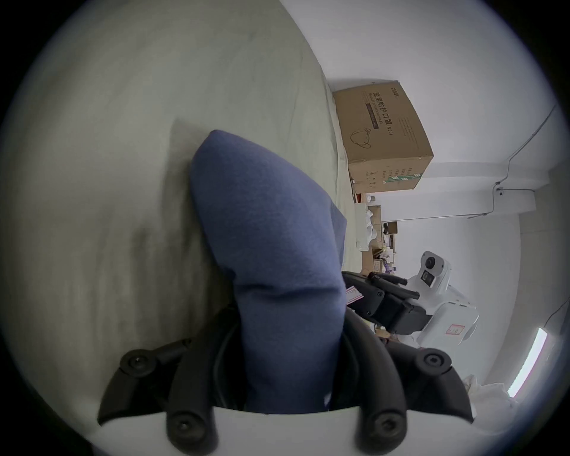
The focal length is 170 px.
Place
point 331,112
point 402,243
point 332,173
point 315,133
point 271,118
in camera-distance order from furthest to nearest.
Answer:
point 402,243, point 331,112, point 332,173, point 315,133, point 271,118

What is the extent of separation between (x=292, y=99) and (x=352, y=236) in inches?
23.52

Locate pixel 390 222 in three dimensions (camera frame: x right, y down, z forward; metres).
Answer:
(2.014, -0.121, 2.826)

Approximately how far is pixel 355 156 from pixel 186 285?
92.7cm

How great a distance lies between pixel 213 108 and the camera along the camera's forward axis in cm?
8.1

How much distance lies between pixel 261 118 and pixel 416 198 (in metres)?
3.488

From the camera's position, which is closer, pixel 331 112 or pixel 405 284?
pixel 405 284

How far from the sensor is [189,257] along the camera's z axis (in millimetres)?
72

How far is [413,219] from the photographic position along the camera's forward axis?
8.708 ft

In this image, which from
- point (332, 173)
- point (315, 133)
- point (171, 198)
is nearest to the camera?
point (171, 198)

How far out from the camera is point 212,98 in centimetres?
7.9

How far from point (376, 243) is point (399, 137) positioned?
4.283ft

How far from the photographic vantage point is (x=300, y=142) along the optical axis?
204mm

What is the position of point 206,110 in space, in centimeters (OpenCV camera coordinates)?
(-4.6, -7.0, 7.6)

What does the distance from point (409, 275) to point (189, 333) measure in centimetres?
369.2

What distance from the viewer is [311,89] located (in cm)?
30.9

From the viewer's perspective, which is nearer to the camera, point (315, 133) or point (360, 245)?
point (315, 133)

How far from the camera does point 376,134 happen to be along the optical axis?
2.421ft

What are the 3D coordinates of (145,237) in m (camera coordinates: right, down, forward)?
(-0.057, 0.003, 0.053)

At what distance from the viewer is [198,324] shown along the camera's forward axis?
0.071 meters

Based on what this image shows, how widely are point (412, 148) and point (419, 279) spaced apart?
0.835 metres

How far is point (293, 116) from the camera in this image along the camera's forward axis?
191mm

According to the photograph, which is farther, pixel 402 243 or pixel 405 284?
pixel 402 243
